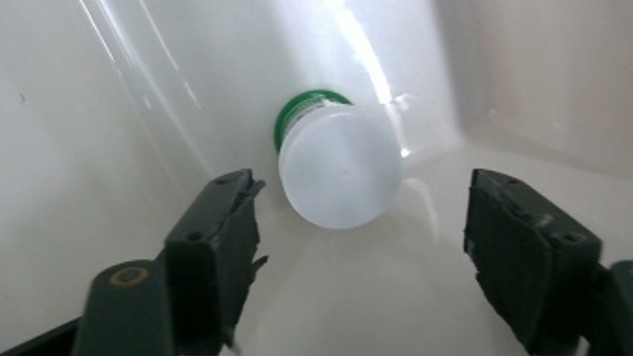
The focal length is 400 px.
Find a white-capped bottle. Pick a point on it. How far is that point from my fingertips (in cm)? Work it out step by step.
Where the fingertips would meet: at (361, 208), depth ≈ 11.2 cm
White-capped bottle: at (340, 162), depth ≈ 12.8 cm
Forward = object depth − fingertip depth = 12.8 − 11.2 = 1.6 cm
Right of the fingertips ≈ -0.5 cm
Down from the fingertips ≈ -1.4 cm
Straight-line distance = √(forward² + right² + down²) = √(1.6² + (-0.5)² + (-1.4)²) = 2.2 cm
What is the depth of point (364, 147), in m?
0.128
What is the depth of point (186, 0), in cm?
15.7
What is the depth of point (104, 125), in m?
0.163
